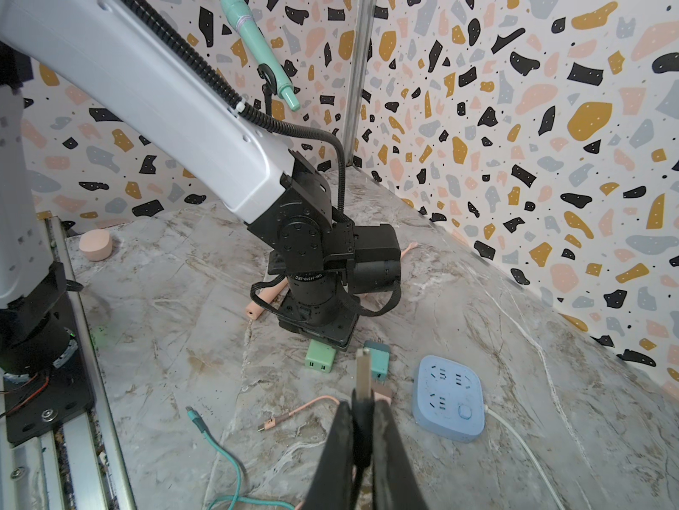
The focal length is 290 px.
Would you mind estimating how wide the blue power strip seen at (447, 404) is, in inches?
approx. 4.1 inches
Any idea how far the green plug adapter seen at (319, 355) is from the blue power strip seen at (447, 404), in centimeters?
approx. 19.2 centimeters
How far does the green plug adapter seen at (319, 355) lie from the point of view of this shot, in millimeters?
approx. 421 millimeters
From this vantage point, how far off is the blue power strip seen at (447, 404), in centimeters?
approx. 39.8 centimeters
